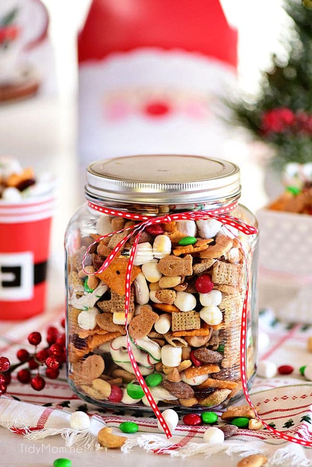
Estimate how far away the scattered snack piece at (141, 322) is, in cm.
74.0
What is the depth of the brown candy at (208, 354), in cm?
74.8
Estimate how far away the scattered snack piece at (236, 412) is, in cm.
76.2
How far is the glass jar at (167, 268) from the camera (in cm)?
75.2
